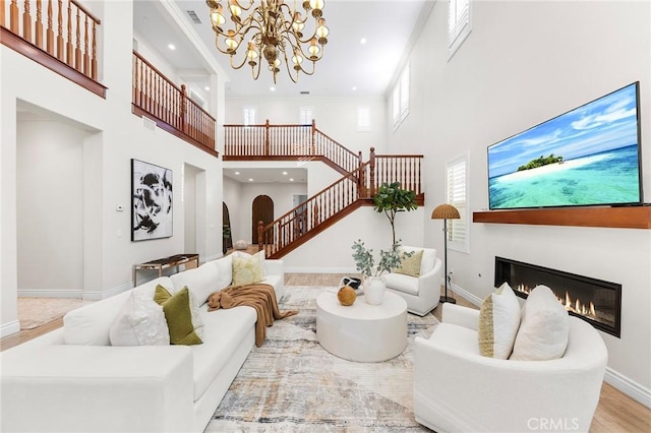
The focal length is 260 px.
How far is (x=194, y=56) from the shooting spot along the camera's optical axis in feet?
21.8

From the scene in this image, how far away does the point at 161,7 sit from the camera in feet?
16.3

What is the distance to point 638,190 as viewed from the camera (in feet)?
5.59

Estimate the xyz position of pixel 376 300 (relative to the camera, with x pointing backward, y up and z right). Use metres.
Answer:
(-2.77, -0.90, 0.55)

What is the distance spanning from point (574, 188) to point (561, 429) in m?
1.82

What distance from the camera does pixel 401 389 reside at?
1993 millimetres

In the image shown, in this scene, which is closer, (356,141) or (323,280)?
(323,280)

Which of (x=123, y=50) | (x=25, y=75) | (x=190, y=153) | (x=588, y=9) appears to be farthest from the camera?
(x=190, y=153)

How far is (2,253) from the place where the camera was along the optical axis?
2.61 meters

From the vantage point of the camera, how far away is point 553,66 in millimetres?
2457

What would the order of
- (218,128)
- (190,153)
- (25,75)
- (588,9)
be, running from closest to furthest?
(588,9)
(25,75)
(190,153)
(218,128)

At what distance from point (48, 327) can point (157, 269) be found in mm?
1821

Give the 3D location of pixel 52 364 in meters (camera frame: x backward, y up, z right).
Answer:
(-1.21, -0.69, -1.28)

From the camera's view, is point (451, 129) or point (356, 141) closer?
point (451, 129)

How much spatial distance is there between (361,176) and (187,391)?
218 inches

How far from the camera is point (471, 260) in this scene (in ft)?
13.0

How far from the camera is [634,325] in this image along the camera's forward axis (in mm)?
1826

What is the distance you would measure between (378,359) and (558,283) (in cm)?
186

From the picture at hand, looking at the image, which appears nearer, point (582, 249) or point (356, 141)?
point (582, 249)

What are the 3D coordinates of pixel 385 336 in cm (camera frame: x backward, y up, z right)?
(-239, -112, 55)

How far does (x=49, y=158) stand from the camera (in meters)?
3.88

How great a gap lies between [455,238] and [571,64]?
2.79 meters

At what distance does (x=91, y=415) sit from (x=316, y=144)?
757 cm
